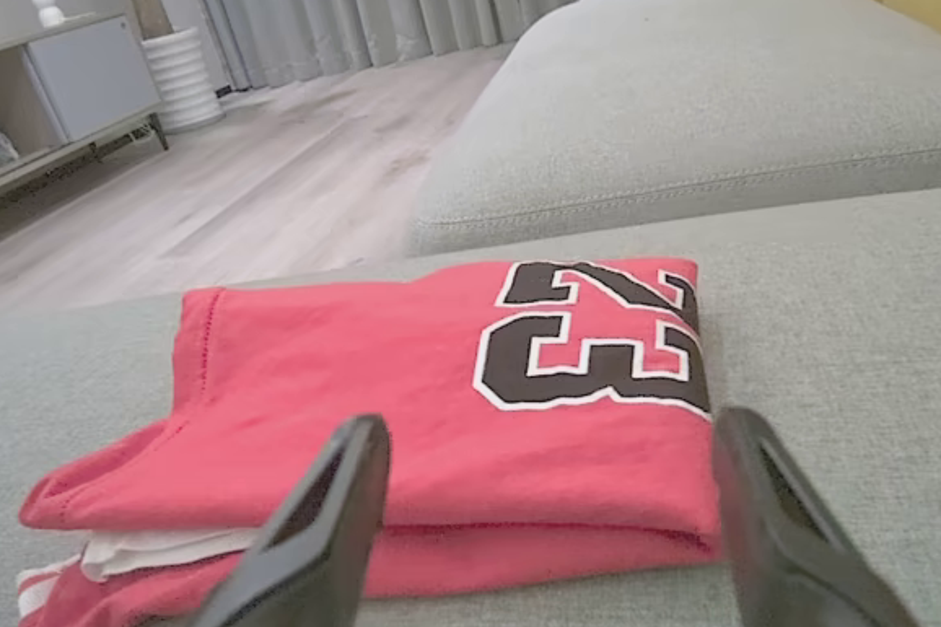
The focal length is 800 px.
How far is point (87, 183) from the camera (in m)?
2.763
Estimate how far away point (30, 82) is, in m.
2.451
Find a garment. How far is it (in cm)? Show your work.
Position in the image: (520, 362)
Opposite edges: (36, 488), (707, 387)
Size in pixels = sqrt((707 - 36)^2 + (488 - 387)^2) = 679 px
Actual size ≈ 21.4 cm
Depth = focal length * actual size / size in pixels = 800 * 21.4 / 679 = 25.2 cm
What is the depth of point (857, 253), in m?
0.354
